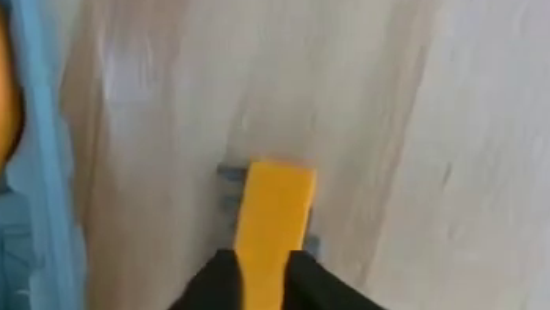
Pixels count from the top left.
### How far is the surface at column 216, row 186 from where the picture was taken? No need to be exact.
I'd say 14 centimeters.

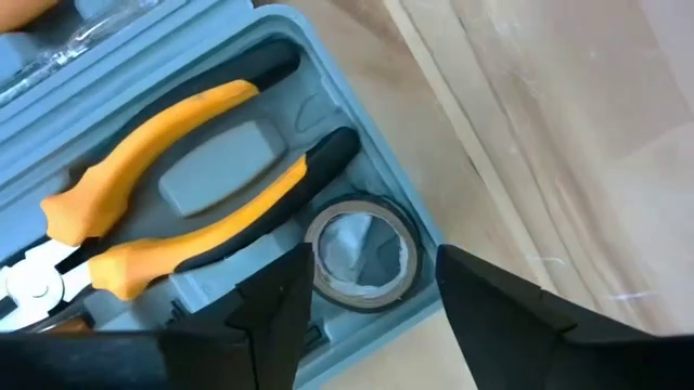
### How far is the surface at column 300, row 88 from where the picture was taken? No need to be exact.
I'd say 12 centimeters.

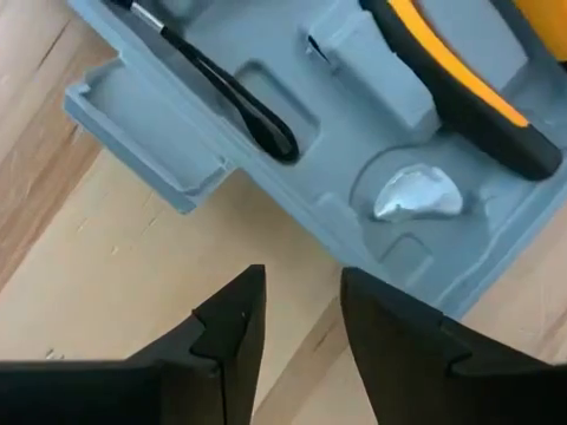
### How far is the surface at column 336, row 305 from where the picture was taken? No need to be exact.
I'd say 14 centimeters.

